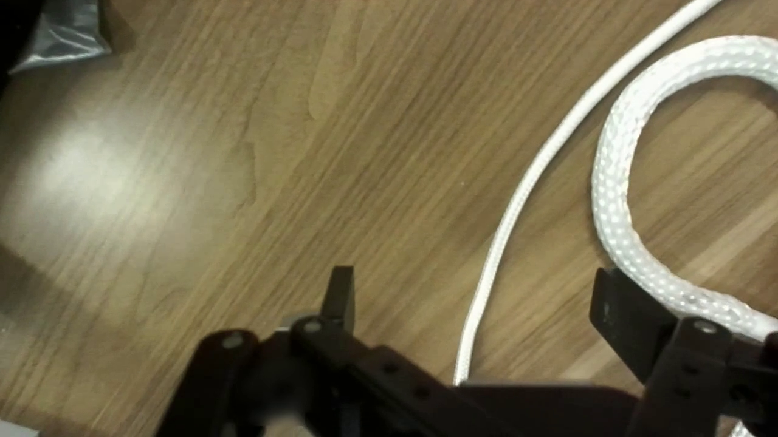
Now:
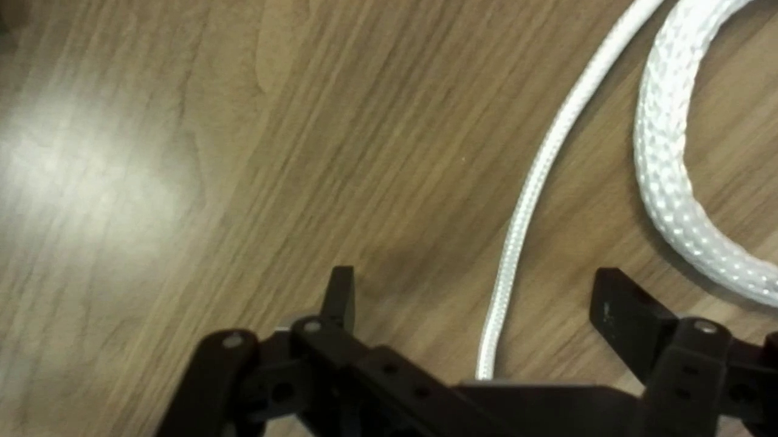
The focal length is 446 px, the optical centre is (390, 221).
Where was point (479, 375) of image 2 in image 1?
[460, 354]
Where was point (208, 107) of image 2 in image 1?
[267, 126]
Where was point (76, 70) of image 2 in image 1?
[166, 88]
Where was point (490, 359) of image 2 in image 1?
[470, 342]
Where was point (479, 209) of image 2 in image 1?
[471, 222]
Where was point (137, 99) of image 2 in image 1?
[211, 115]
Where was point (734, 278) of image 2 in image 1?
[660, 291]
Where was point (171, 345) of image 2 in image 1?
[211, 312]
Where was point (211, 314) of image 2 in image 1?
[248, 289]
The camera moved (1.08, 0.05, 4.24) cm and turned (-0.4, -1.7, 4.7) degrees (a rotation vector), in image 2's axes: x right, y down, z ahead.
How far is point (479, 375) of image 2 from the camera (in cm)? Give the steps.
Match in image 1: (460, 354)
Lens distortion: small
Without the rotation = (460, 354) rotated by (0.4, 1.7, -4.7) degrees = (484, 345)
Parallax in y = 345 − 375 = -30 px
Pixels from centre = 345 − 221 = 124 px
Depth = (focal length × move down − pixels from centre × move ahead) ÷ parallax = (446 × 0.05 − 124 × 4.24) ÷ (-30) = (22.3 − 525.76) ÷ (-30) = -503.46 ÷ (-30) = 16.8 cm
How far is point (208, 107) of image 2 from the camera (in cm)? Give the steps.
Match in image 1: (267, 126)
Lens distortion: small
Without the rotation = (267, 126) rotated by (0.4, 1.7, -4.7) degrees = (274, 133)
Parallax in x = 274 − 208 = 66 px
Pixels from centre = 274 − 390 = -116 px
Depth = (focal length × move right − pixels from centre × move ahead) ÷ parallax = (446 × 1.08 − (-116) × 4.24) ÷ 66 = (481.68 − (-491.84)) ÷ 66 = 973.52 ÷ 66 = 14.8 cm
